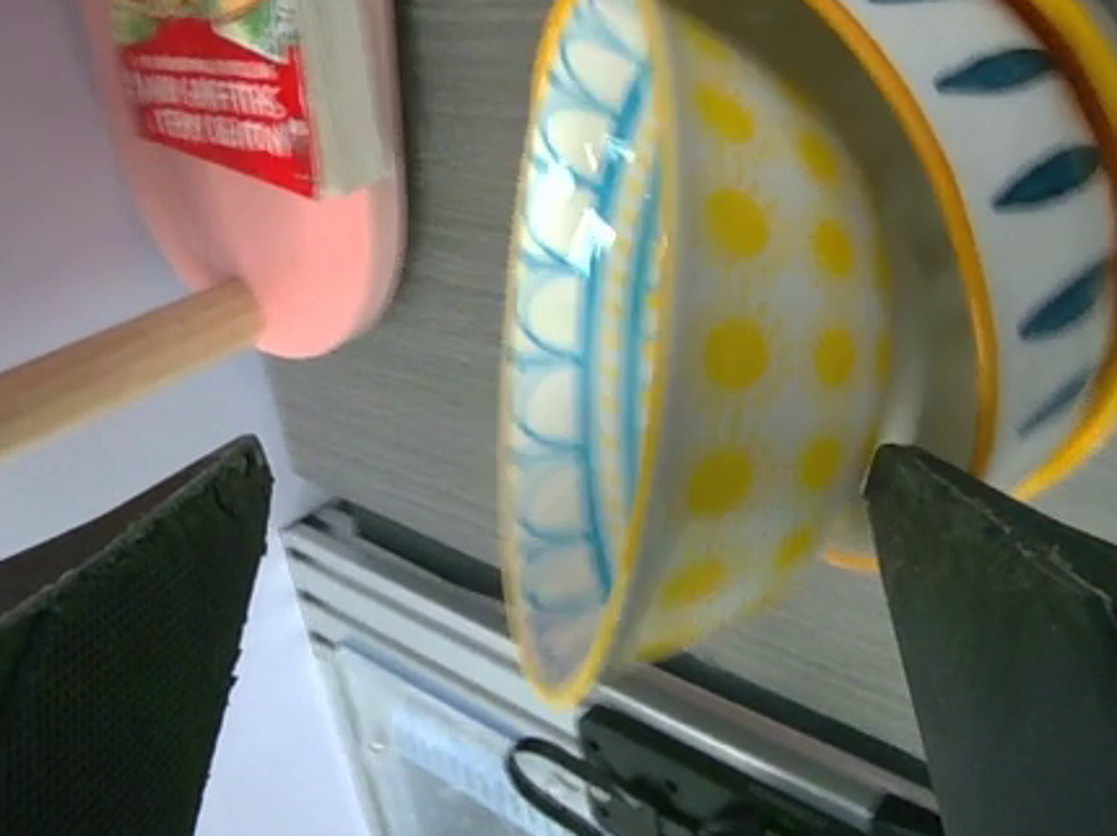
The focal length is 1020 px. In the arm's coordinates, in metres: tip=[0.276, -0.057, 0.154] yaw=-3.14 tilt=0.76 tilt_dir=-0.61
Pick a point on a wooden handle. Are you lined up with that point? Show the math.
Wooden handle: at (24, 406)
Spot straight below the gripper: (938, 205)
Offset right in the image ~ -0.267 m
Offset up in the image ~ -0.101 m
Image right, in the arm's axes = (cos(yaw), sin(yaw)) = (cos(-3.14), sin(-3.14)) = (-1.000, -0.002)
Image up, in the arm's axes = (-sin(yaw), cos(yaw)) = (0.002, -1.000)
Move = offset right * image right + offset up * image up = -0.267 * (-1.000, -0.002) + (-0.101) * (0.002, -1.000) = (0.267, 0.102) m
Target = tip + move = (0.276, -0.057) + (0.267, 0.102) = (0.543, 0.045) m
Length of the move = sqrt(0.267**2 + 0.102**2) = 0.286 m
Lined up (within 0.02 m)? 0.286 >= 0.02, so no
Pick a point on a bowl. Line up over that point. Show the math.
Bowl: at (694, 318)
Spot straight below the gripper: (938, 205)
Offset right in the image ~ 0.020 m (measured in the arm's xy plane; from this camera angle, the point appears left of the landing spot)
Offset up in the image ~ 0.031 m (measured in the arm's xy plane; from this camera angle, the point appears below the landing spot)
Image right, in the arm's axes = (cos(yaw), sin(yaw)) = (cos(-3.14), sin(-3.14)) = (-1.000, -0.002)
Image up, in the arm's axes = (-sin(yaw), cos(yaw)) = (0.002, -1.000)
Move = offset right * image right + offset up * image up = 0.020 * (-1.000, -0.002) + 0.031 * (0.002, -1.000) = (-0.020, -0.031) m
Target = tip + move = (0.276, -0.057) + (-0.020, -0.031) = (0.256, -0.088) m
Length of the move = sqrt((-0.020)**2 + (-0.031)**2) = 0.037 m
Lined up before the move (within 0.02 m)? 0.037 >= 0.02, so no
